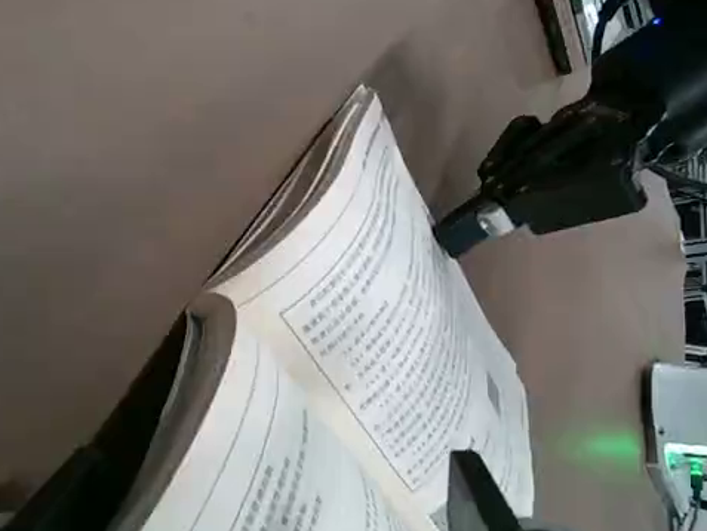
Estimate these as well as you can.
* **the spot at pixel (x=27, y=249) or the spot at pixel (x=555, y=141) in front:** the spot at pixel (x=27, y=249)
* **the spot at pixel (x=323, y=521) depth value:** 18.9 centimetres
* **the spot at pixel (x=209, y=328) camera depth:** 18.4 centimetres
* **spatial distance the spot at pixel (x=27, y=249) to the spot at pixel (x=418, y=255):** 17.9 centimetres
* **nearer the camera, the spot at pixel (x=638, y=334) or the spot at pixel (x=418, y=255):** the spot at pixel (x=418, y=255)
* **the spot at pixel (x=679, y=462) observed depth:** 76.1 centimetres
